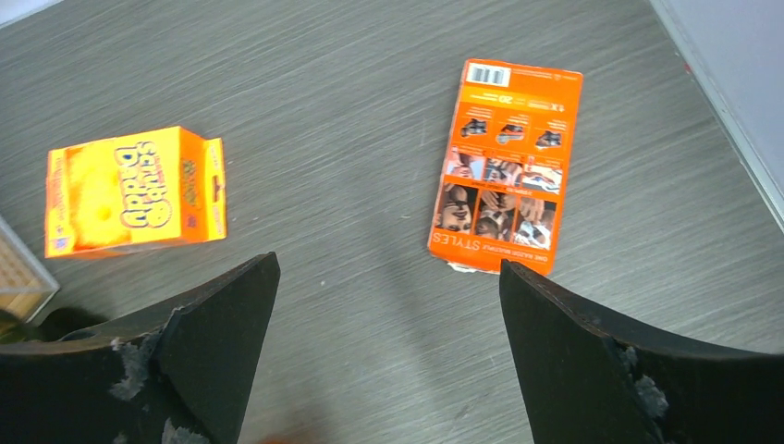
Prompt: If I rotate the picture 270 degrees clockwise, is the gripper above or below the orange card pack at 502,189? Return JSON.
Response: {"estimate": "below"}

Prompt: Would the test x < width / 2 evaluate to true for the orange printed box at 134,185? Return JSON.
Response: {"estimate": "yes"}

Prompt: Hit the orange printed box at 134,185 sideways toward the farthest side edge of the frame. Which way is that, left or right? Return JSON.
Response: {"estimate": "right"}

